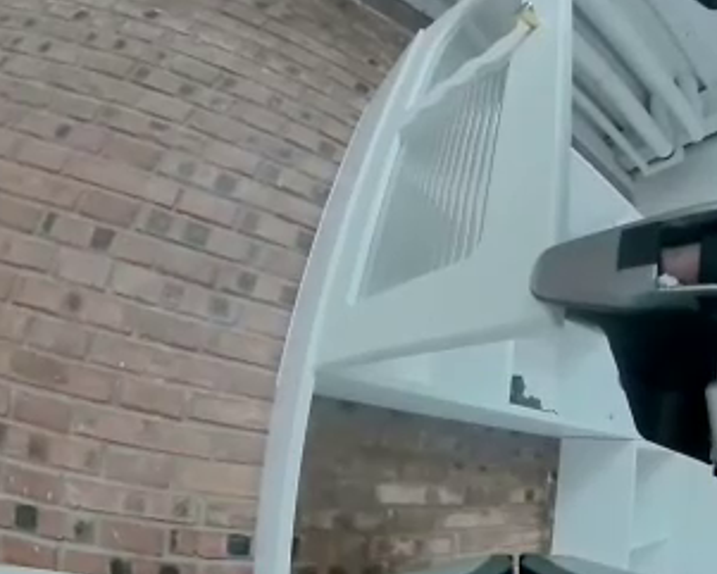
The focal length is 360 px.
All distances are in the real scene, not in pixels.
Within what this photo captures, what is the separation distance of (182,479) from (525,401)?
69.3 cm

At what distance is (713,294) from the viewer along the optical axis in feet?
0.27

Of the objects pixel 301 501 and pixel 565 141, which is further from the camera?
pixel 301 501

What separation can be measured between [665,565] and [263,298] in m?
1.21

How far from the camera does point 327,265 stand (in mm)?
460

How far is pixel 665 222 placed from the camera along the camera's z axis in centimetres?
10.1

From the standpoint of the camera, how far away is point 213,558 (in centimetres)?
54.9

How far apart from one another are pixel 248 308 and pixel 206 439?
0.24m

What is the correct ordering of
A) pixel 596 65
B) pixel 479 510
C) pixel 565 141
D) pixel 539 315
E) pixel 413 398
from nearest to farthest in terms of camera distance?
pixel 539 315 < pixel 565 141 < pixel 413 398 < pixel 479 510 < pixel 596 65

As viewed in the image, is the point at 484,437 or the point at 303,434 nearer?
the point at 303,434

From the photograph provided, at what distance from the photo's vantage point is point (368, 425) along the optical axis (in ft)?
2.35

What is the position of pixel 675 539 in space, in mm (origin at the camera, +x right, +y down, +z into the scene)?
(789, 653, 525)

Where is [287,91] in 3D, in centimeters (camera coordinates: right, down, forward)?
(-18.9, -45.9, 89.3)

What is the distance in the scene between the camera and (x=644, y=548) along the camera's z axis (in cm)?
58.8

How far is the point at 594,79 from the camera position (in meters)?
1.11

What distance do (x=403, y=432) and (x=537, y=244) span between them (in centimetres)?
64.8

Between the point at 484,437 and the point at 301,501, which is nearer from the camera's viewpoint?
the point at 301,501

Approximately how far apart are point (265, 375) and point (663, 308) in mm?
672

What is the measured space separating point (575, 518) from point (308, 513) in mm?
631

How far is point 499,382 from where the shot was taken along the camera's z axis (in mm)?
492

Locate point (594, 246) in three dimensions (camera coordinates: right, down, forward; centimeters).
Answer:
(9.5, -2.2, 13.1)

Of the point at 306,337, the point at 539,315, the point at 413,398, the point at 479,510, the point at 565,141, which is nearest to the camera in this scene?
the point at 539,315

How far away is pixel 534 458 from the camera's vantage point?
828 millimetres
